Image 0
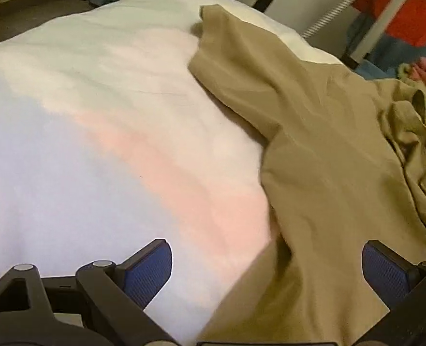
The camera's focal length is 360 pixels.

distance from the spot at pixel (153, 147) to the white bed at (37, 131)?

about 3.3 inches

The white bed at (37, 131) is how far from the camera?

about 8.6 inches

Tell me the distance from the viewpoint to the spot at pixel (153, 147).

about 10.0 inches

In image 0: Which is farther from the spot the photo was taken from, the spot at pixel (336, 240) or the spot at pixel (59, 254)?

the spot at pixel (336, 240)

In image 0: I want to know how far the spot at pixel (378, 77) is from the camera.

about 45.4 inches

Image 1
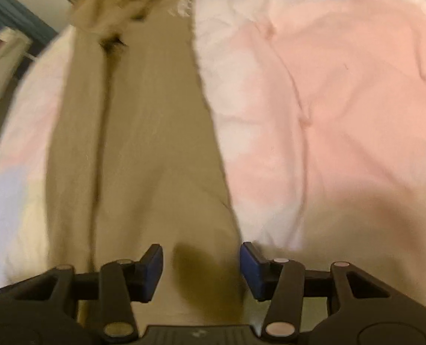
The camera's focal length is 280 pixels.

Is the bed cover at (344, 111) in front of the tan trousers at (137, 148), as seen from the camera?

yes

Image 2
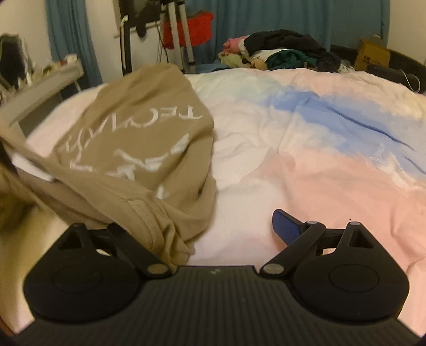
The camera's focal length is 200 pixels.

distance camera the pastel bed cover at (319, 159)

about 8.9 inches

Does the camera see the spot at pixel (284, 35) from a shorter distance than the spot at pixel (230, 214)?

no

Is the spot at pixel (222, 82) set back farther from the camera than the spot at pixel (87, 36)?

no

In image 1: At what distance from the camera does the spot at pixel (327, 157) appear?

about 6.4 inches

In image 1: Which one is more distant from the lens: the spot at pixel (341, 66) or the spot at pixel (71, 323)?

the spot at pixel (341, 66)

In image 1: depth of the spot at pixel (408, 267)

about 4.4 inches

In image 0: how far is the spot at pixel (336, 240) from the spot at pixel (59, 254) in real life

about 7.7 inches

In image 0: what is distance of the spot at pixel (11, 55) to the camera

about 9.9 inches

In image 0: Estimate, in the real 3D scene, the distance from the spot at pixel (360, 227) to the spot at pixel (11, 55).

about 12.7 inches

